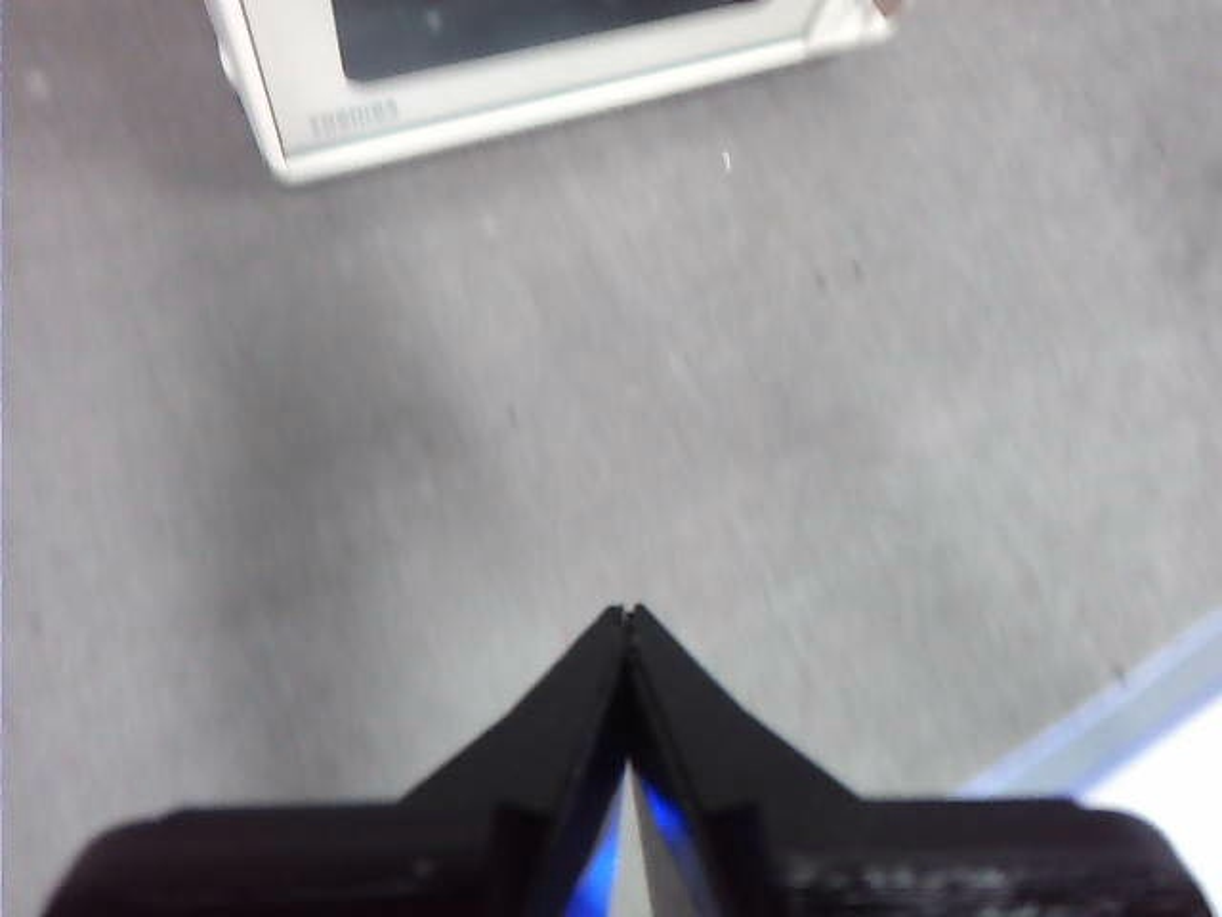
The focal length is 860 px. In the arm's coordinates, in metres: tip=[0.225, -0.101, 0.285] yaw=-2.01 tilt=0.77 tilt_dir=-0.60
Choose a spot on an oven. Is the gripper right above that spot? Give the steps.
Oven: at (537, 65)
Going straight down, the gripper lands at: (534, 775)
Gap right in the picture ≈ -0.014 m
Gap up in the picture ≈ 0.321 m
Picture right, in the arm's axes = (cos(yaw), sin(yaw)) = (cos(-2.01), sin(-2.01)) = (-0.425, -0.905)
Picture up, in the arm's axes = (-sin(yaw), cos(yaw)) = (0.905, -0.425)
Move = gap right · picture right + gap up · picture up = -0.014 · (-0.425, -0.905) + 0.321 · (0.905, -0.425) = (0.296, -0.124) m
Goal = tip + move = (0.225, -0.101) + (0.296, -0.124) = (0.521, -0.225) m
Distance to move = √(0.296² + (-0.124)²) = 0.321 m
Lined up (within 0.02 m)? 0.321 ≥ 0.02, so no
